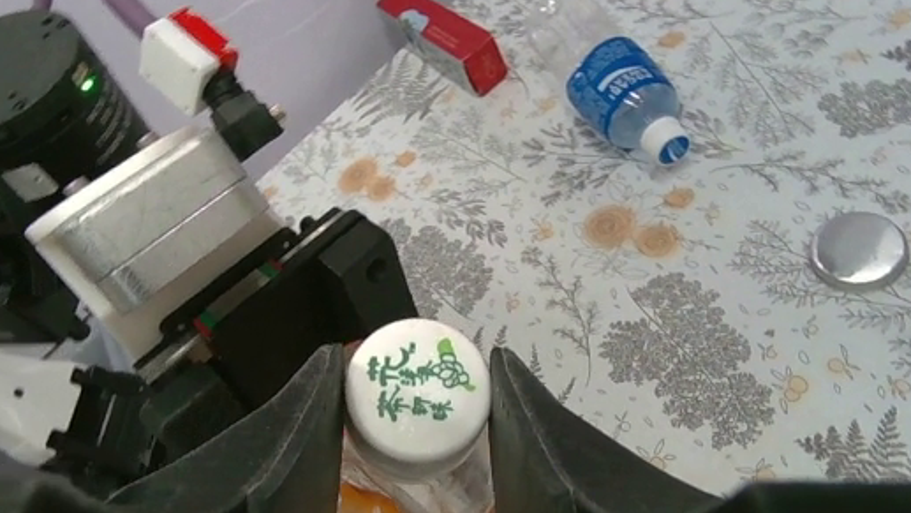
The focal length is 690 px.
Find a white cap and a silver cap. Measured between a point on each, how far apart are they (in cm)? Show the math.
White cap: pixel (416, 385), depth ≈ 13.2 cm
Silver cap: pixel (859, 252), depth ≈ 42.6 cm
Offset across the image ≈ 27.2 cm
Depth offset = 42.6 - 13.2 = 29.4 cm
Distance = √(offset across the image² + depth offset²) = √(27.2² + 29.4²) = 40.1 cm
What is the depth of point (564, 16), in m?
0.684
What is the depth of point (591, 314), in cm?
49.9
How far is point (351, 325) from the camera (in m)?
0.217
